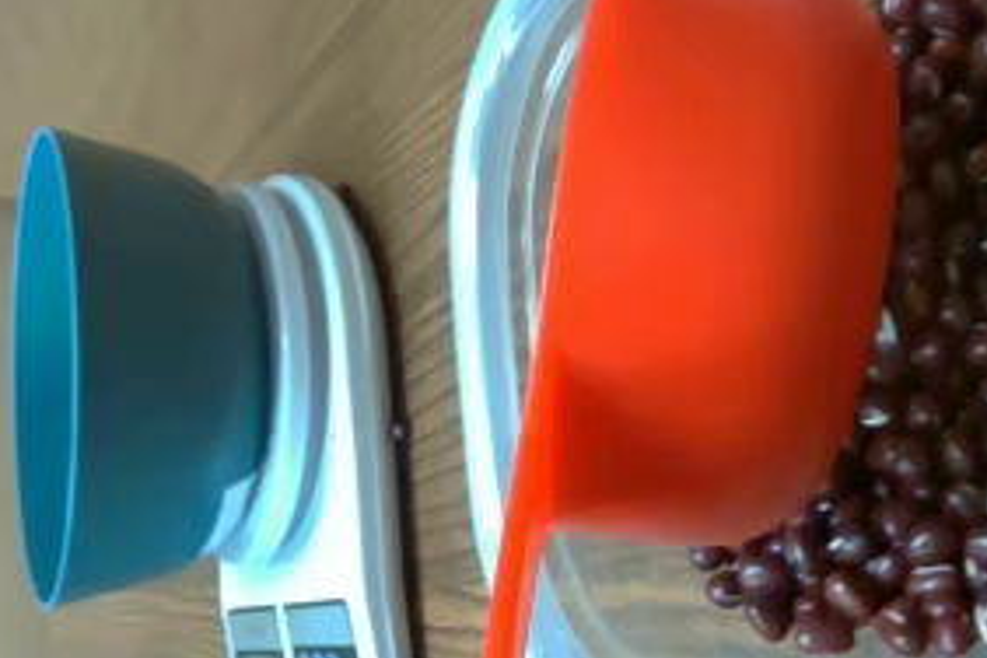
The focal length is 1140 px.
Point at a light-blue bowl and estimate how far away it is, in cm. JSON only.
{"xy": [141, 309], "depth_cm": 33.3}
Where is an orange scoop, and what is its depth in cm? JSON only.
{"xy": [733, 127], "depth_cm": 9.2}
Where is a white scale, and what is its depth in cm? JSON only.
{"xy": [313, 547], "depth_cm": 38.3}
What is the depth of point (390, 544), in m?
0.363
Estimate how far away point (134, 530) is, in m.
0.348
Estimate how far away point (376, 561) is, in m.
0.358
